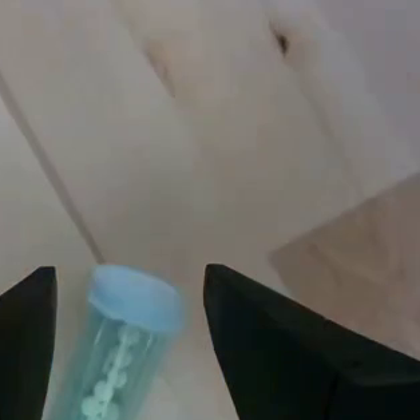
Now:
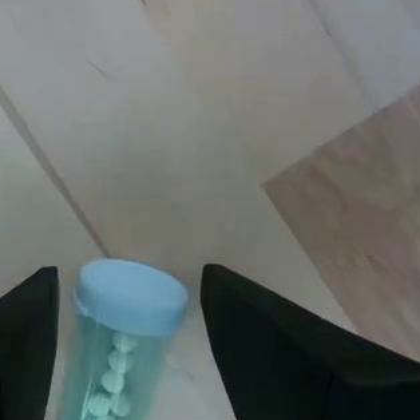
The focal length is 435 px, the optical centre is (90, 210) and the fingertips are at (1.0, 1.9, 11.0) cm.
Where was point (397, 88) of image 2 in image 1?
[383, 182]
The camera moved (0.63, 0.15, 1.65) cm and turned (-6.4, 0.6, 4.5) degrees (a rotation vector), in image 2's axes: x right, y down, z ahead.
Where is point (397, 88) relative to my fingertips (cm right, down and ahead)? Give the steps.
Same point in image 1: (383, 182)
Lens distortion: small
With the camera's turn undone = (383, 182) rotated by (6.4, -0.6, -4.5) degrees = (376, 110)
Shift in y = 110 - 88 = 22 px
Pixels from centre = 110 - 210 = -100 px
Depth = (focal length * move down - pixels from centre * move ahead) / shift = (435 * 0.15 - (-100) * 1.65) / 22 = (65.25 - (-165)) / 22 = 230.25 / 22 = 10.5 cm
Right of the camera = (x - centre x) * depth / focal length = (397 - 90) * 10.5 / 435 = 7.4 cm
Down from the camera = (y - centre y) * depth / focal length = (88 - 210) * 10.5 / 435 = -2.9 cm
Offset = (right, down, depth) - fingertips = (7.4, -2.9, 10.5) - (1.0, 1.9, 11.0) = (6.4, -4.8, -0.5) cm
If I closed now, would that point be between the fingertips? no
